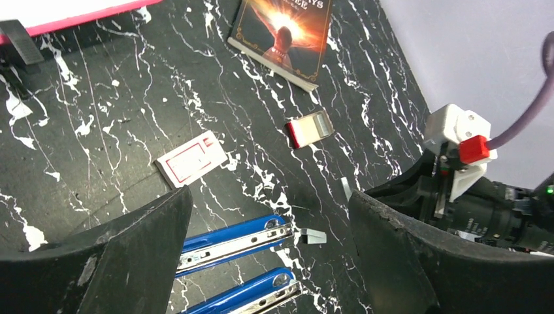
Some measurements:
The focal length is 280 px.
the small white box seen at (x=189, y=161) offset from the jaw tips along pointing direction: 0.10 m
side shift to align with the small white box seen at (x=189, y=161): 0.08 m to the left
